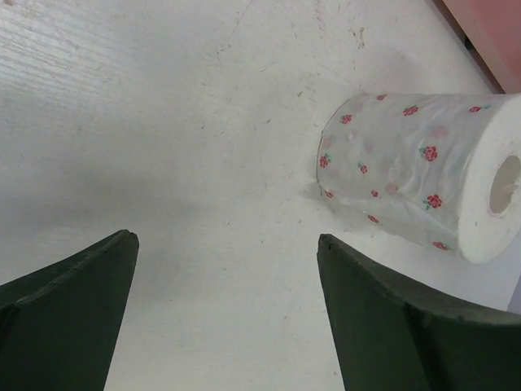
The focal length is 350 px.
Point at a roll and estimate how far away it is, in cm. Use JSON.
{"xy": [430, 164], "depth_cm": 20.6}
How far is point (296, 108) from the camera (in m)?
0.26
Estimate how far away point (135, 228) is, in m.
0.22
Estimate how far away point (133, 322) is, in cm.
23.2
